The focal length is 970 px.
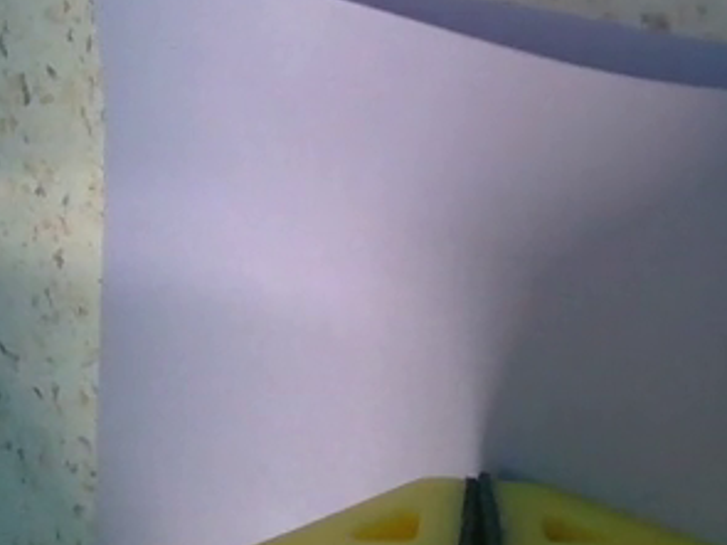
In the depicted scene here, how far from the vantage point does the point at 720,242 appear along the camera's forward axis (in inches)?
2.82

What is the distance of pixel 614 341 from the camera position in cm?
8.0

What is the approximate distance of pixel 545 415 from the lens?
8.8 cm

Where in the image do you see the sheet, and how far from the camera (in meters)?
[437, 257], 0.092 meters

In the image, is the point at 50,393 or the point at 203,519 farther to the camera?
the point at 50,393

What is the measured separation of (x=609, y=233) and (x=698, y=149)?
0.011 meters

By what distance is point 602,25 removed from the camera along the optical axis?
0.077m

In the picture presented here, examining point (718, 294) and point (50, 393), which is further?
point (50, 393)

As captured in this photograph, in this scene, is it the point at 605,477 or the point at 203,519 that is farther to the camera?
the point at 203,519

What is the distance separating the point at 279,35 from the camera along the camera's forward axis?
10.0 cm

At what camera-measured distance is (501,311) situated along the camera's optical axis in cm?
8.8

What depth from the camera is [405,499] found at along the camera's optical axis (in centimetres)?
8.6

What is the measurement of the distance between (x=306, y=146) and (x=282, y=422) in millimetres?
34

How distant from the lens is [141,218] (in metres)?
0.128

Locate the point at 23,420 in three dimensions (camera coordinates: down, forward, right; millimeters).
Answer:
(23, 163, -54)

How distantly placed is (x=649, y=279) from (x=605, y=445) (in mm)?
16

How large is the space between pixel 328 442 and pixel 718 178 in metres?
0.057

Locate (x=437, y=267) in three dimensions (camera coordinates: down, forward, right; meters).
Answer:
(-0.001, 0.092, 0.007)
